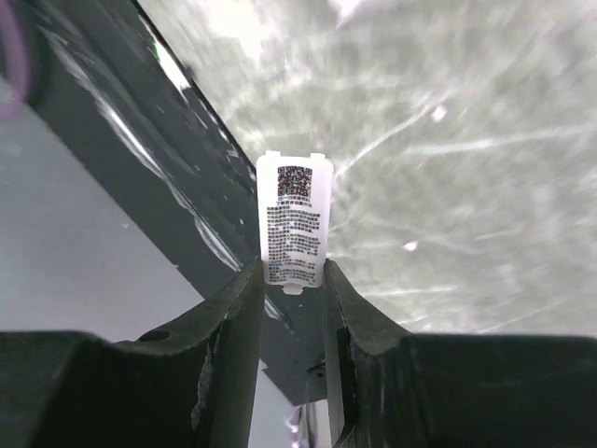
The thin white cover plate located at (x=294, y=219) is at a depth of 13.2 centimeters.
